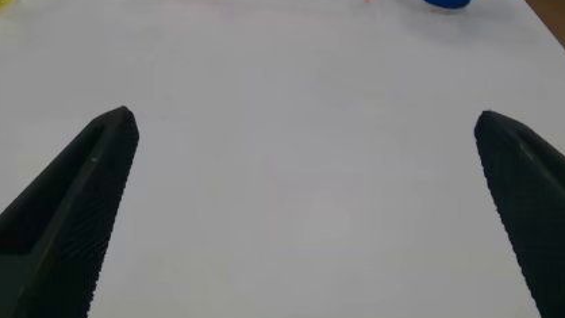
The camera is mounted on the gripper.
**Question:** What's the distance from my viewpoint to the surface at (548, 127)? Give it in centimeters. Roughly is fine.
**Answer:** 36 cm

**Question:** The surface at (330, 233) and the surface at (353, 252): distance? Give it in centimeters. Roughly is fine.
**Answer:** 2 cm

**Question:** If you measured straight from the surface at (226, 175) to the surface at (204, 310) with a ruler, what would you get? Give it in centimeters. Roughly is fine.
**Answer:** 9 cm

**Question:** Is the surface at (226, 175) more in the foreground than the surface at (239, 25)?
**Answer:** yes

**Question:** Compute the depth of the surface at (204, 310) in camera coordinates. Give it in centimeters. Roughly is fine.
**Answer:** 23 cm

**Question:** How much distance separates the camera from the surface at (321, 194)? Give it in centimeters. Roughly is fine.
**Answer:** 29 cm

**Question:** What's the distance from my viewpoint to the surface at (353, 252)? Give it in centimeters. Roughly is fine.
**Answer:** 26 cm

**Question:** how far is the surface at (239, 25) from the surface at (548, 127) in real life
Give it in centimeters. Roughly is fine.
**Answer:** 29 cm

